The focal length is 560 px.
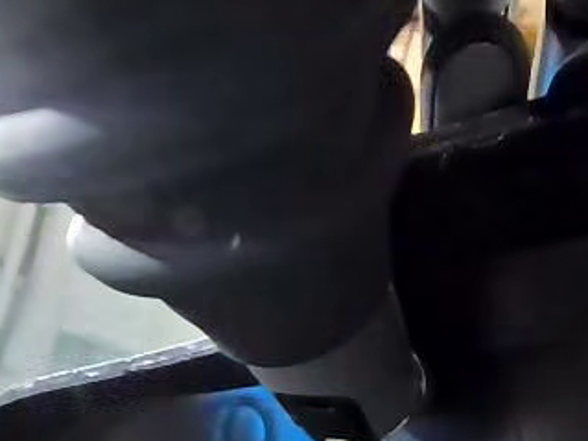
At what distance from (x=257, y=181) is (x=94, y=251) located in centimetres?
2.2

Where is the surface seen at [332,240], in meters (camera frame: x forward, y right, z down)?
(0.070, 0.005, 0.002)

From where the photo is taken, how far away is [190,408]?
0.16 meters

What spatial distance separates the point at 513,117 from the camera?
4.03 inches

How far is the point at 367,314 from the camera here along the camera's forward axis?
82mm

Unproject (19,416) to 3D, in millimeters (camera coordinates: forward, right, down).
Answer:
(193, -90, 65)

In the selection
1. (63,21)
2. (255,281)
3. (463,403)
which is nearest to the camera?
(63,21)

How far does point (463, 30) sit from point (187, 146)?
96mm

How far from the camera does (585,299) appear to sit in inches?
4.14

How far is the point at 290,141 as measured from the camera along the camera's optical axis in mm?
58

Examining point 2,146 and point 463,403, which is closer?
point 2,146

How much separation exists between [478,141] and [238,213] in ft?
0.20

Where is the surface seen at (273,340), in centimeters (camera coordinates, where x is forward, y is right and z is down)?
(7.8, -0.3, 1.7)

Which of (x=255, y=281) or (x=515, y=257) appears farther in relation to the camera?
(x=515, y=257)

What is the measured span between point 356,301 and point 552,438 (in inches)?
2.10

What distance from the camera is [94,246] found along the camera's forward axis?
68 millimetres

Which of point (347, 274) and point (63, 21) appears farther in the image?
point (347, 274)

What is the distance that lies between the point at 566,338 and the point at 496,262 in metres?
0.02

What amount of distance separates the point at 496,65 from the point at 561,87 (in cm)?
3.5

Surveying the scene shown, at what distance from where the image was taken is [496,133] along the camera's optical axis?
0.337ft

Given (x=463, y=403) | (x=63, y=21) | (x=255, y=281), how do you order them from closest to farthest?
(x=63, y=21) < (x=255, y=281) < (x=463, y=403)

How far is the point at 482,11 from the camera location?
0.13 m

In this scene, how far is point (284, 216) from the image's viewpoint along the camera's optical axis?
0.211 ft
